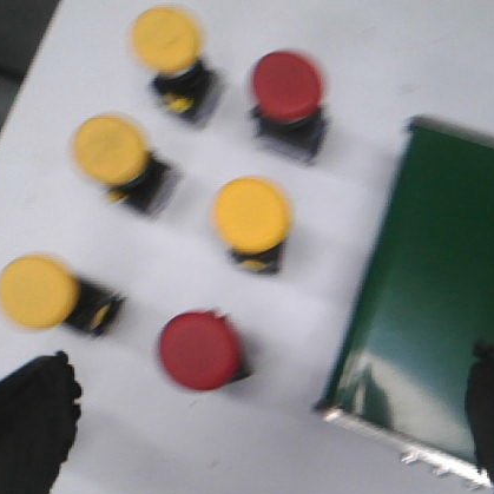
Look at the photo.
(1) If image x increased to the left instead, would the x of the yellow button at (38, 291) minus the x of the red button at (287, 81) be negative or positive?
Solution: positive
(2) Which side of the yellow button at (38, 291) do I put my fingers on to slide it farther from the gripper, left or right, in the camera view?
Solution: right
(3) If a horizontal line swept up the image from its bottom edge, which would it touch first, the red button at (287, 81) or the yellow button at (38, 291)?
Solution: the yellow button
